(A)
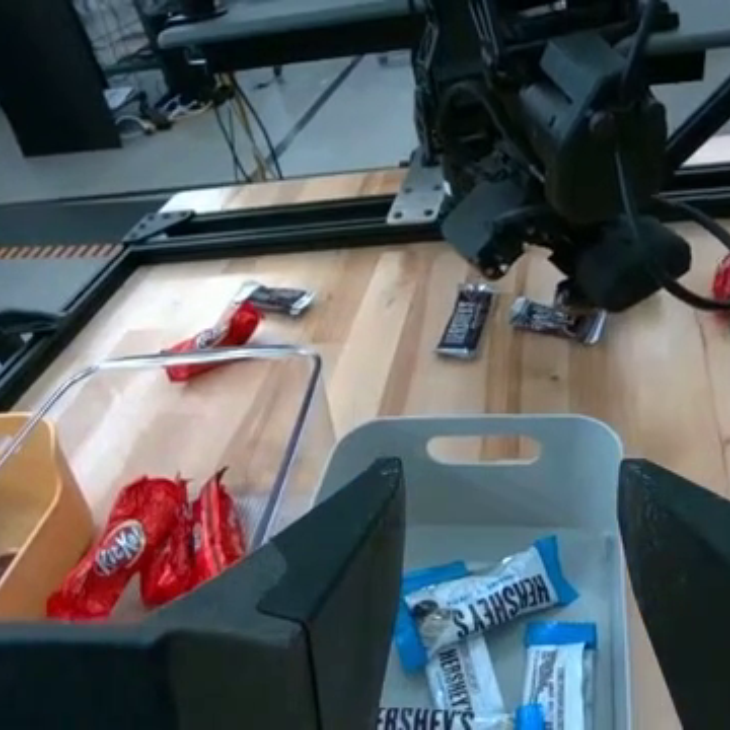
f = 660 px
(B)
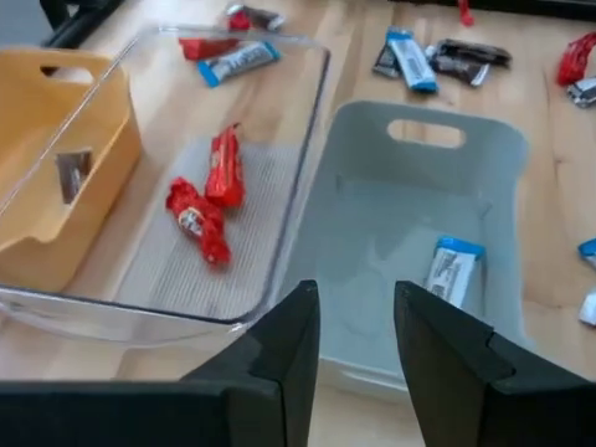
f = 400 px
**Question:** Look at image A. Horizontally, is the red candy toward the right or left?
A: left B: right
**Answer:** A

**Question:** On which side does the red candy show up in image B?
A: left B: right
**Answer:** A

